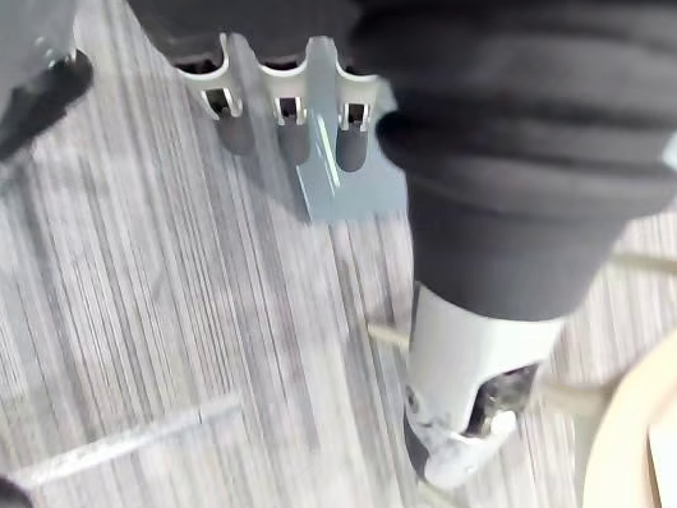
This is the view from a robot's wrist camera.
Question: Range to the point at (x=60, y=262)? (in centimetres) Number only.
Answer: 50.4

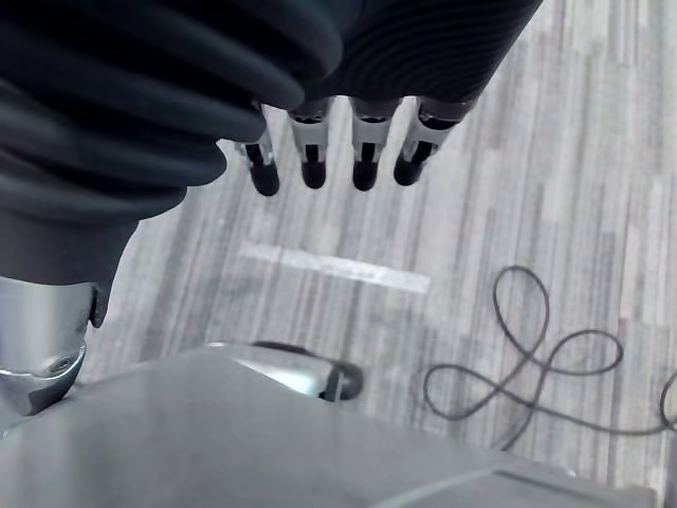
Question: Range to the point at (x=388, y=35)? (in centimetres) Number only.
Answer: 6.0

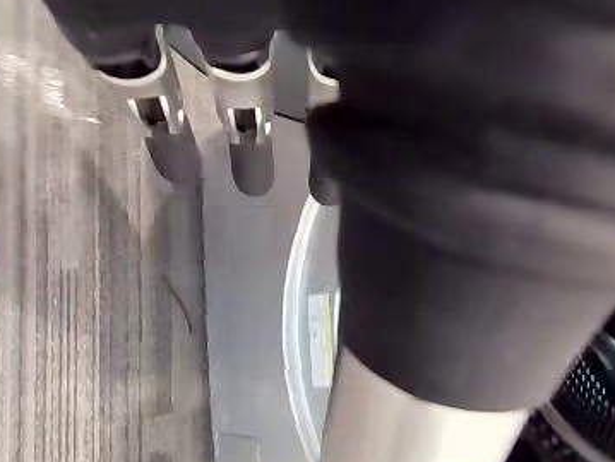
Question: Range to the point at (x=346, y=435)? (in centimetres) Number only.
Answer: 13.6

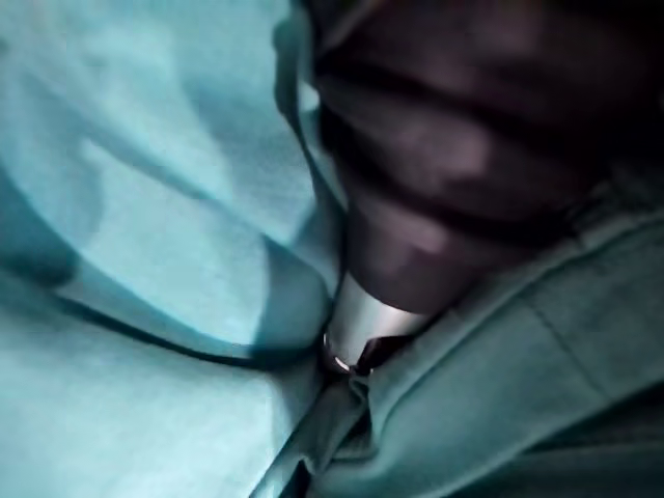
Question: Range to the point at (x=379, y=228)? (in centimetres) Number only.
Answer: 6.7

